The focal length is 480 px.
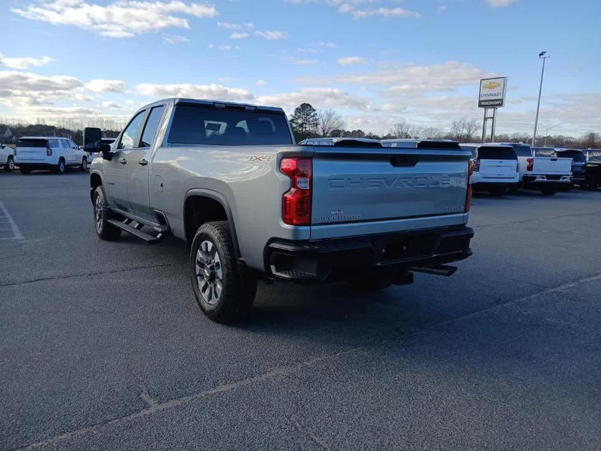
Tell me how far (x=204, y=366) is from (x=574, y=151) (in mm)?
23063

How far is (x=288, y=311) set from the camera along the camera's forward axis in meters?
4.71

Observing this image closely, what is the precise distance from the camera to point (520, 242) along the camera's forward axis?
8.73 metres

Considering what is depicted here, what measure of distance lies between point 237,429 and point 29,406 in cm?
127

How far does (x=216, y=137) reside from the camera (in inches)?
232

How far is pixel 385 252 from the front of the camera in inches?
155

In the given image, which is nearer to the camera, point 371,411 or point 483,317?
point 371,411

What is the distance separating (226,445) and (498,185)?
53.7ft

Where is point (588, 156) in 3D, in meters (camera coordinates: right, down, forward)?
(15.10, -3.59, 25.34)

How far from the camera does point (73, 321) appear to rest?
4270 millimetres

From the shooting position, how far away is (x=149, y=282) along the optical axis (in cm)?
555

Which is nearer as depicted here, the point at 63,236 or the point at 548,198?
the point at 63,236

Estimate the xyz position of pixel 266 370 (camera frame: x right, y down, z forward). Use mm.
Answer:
(-248, 1041, 3488)

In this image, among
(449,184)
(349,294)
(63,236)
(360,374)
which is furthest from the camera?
(63,236)

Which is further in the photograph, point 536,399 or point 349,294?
point 349,294

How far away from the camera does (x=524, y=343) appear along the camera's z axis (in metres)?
4.12

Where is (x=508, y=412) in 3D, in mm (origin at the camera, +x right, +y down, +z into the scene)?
(1298, 1166, 3023)

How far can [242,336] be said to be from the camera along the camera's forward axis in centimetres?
406

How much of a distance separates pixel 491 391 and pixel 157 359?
237 centimetres

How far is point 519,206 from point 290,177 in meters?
13.5

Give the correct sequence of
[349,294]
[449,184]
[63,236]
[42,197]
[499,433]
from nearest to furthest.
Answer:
[499,433]
[449,184]
[349,294]
[63,236]
[42,197]

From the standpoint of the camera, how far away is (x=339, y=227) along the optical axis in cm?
359

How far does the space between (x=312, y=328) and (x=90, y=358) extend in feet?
5.95
